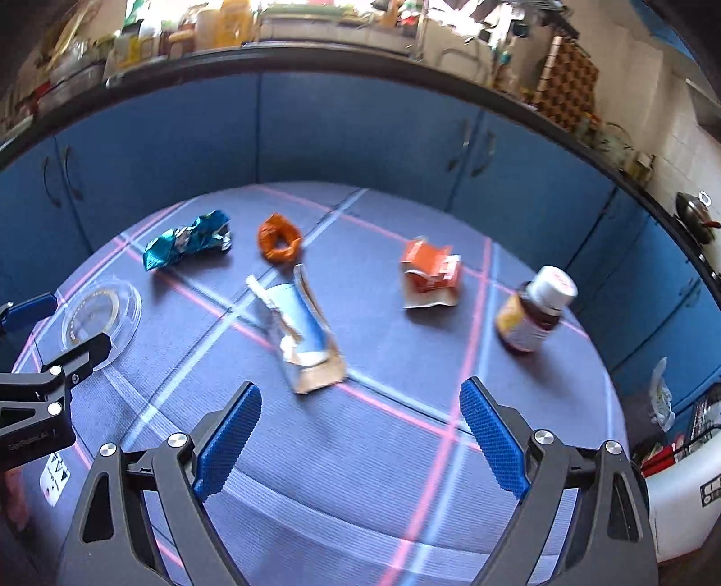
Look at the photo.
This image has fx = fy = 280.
The point at (159,399) is how far from the camera (inches)? Round it. Digits only.
Answer:
5
From where this photo was taken, how far away is the point at (134,298) (inches)? Round it. Digits only.
Answer:
7
What distance separates the point at (181,417) from the camera (inches)? Round it. Digits only.
Answer:
5
Is the point at (337,512) at a shallower depth than the point at (384,139)? Answer yes or no.
Answer:
yes
